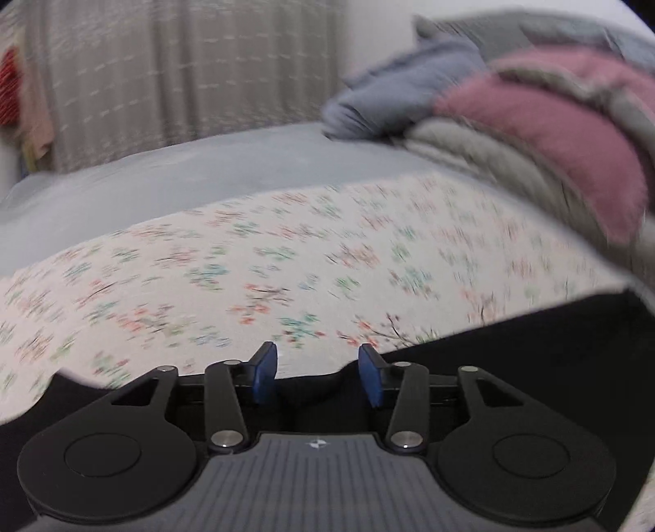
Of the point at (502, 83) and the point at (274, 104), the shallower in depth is the point at (502, 83).
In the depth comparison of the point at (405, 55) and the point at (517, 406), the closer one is the point at (517, 406).
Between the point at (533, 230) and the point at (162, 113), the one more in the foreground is the point at (533, 230).
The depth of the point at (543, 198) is 16.3 inches.
